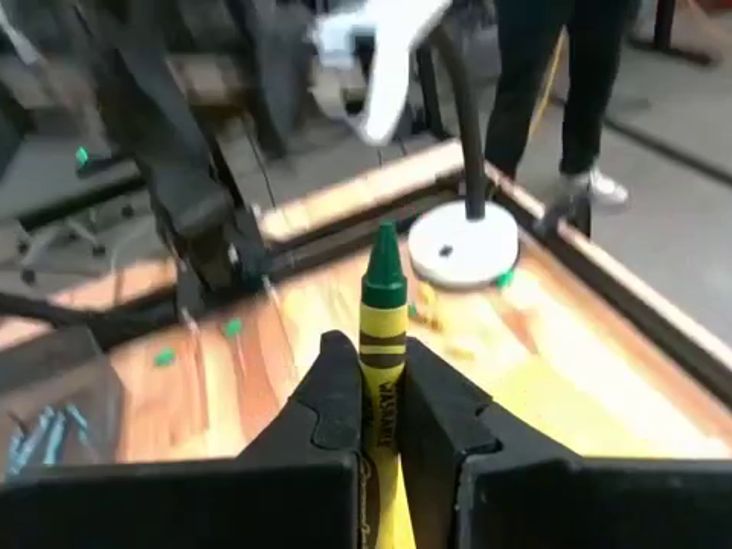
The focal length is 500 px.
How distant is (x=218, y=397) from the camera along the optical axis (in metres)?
0.510

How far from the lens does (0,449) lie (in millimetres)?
508

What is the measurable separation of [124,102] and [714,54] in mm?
3171

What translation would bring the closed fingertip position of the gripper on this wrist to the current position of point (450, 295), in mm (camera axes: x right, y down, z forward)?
(88, 4, 441)

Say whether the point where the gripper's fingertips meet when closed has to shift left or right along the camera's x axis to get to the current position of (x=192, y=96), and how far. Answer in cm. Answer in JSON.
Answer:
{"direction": "left", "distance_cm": 9.3}

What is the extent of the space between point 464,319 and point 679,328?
0.187m

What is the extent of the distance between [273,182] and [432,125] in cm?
87.5

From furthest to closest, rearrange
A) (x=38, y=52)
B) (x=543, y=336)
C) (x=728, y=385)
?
1. (x=543, y=336)
2. (x=728, y=385)
3. (x=38, y=52)

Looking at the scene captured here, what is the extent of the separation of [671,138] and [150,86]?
242.9 centimetres

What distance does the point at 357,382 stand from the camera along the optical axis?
0.081m

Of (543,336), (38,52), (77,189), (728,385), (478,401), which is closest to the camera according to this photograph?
(478,401)

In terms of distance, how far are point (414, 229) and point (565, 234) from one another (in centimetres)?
16.9

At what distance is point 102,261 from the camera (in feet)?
8.072

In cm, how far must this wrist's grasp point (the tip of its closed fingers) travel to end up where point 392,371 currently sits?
2.3

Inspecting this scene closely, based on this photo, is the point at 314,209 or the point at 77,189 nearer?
the point at 314,209

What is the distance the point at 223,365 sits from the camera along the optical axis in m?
0.545

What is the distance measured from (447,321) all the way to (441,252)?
3.30 inches

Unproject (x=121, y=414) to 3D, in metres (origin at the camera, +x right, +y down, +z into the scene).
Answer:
(-0.266, 0.151, 0.521)

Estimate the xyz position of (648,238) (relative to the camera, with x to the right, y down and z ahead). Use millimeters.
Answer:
(969, -123, 1739)

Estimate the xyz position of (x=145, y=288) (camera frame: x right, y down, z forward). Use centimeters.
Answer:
(-31.4, 2.1, 68.7)

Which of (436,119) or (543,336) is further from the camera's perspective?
(436,119)

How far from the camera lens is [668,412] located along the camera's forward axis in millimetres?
397

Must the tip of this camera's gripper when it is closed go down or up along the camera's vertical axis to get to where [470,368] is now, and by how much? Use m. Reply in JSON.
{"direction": "down", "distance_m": 0.070}

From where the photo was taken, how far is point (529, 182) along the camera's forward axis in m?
2.126

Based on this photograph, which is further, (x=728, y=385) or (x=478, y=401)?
(x=728, y=385)

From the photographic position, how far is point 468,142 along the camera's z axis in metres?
0.532

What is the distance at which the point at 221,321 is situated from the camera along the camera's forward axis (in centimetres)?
60.3
